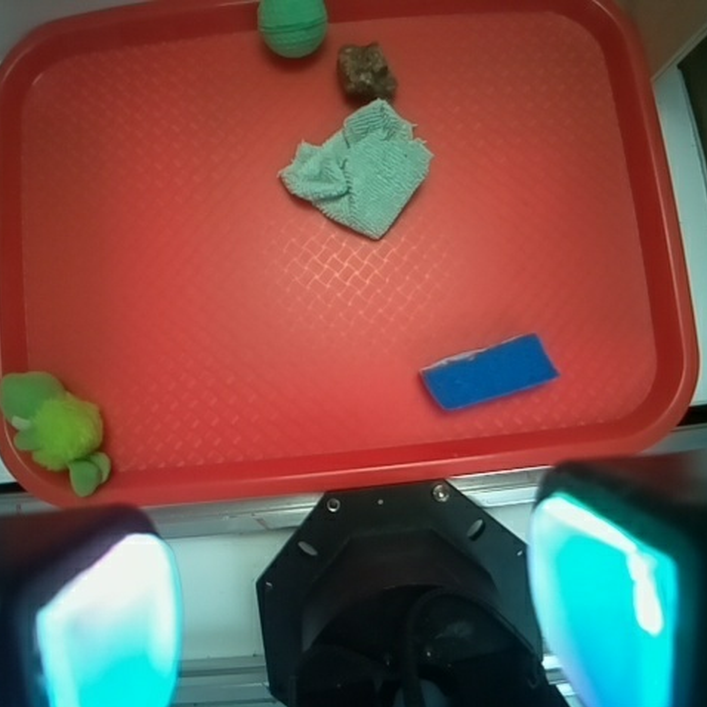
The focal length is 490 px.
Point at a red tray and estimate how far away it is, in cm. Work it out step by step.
Position in the image: (178, 268)
Endpoints: (317, 55), (352, 485)
Size in pixels = sqrt((352 - 317)^2 + (485 - 55)^2) = 431 px
True size ≈ 25.7 cm
Distance = focal length * true size / size in pixels = 490 * 25.7 / 431 = 29.2 cm
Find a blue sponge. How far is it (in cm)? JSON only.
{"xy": [490, 371], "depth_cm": 25.9}
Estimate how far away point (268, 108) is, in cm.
28.7
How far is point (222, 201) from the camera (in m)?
0.282
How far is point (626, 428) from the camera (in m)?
0.280
